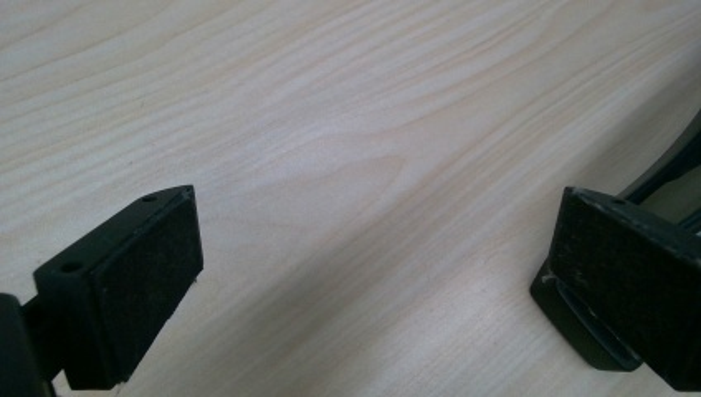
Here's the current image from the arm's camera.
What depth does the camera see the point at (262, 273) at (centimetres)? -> Roughly 14.0 cm
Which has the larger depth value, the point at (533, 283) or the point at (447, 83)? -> The point at (447, 83)
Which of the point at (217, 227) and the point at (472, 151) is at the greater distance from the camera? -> The point at (472, 151)
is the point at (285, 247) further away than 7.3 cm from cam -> Yes
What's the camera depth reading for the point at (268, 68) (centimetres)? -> Roughly 16.7 cm
